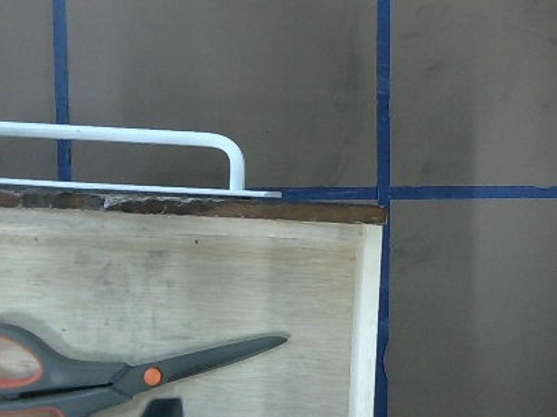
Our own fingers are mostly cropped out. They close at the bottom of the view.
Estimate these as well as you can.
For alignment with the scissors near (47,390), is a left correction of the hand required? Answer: Yes
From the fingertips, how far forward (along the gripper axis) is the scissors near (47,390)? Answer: 21 cm
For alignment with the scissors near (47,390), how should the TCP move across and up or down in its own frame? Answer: Left: 18 cm, down: 9 cm
